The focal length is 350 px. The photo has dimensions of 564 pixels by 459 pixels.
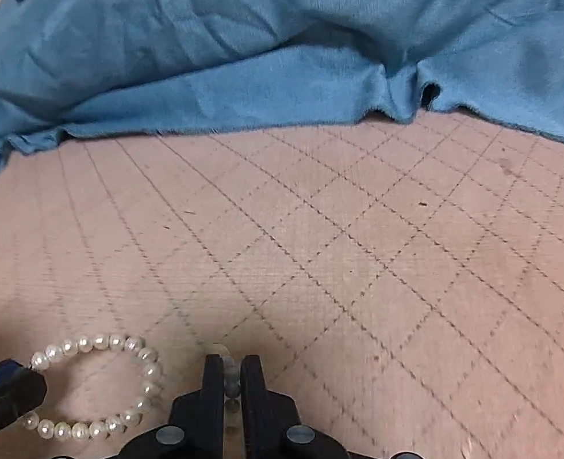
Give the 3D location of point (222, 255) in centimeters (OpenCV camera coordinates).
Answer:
(-3.5, 1.5, 20.5)

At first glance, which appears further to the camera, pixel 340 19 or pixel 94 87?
pixel 94 87

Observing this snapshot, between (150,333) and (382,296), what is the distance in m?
0.12

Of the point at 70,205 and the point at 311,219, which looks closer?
the point at 311,219

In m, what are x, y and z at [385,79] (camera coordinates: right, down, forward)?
(0.102, -0.144, 0.307)

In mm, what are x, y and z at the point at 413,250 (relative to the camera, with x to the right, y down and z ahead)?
(75, 10, 189)

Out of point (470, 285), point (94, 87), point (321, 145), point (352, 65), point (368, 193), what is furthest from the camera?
point (94, 87)

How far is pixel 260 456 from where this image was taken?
6.8cm

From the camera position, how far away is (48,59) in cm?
31.9

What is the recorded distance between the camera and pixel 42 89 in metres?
0.34

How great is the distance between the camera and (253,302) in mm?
181

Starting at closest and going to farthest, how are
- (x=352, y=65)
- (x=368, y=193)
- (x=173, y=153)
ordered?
(x=368, y=193) < (x=173, y=153) < (x=352, y=65)

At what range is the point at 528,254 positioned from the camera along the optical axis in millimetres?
174

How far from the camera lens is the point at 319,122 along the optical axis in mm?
289

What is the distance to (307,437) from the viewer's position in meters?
0.07

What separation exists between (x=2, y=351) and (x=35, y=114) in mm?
353

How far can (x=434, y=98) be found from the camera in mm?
281

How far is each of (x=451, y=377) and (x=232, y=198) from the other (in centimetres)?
17.3

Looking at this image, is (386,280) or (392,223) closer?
(386,280)

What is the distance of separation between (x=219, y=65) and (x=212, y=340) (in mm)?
278

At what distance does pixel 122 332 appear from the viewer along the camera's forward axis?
177mm

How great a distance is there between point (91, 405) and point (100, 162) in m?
0.25

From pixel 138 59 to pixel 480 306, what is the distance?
0.37 meters
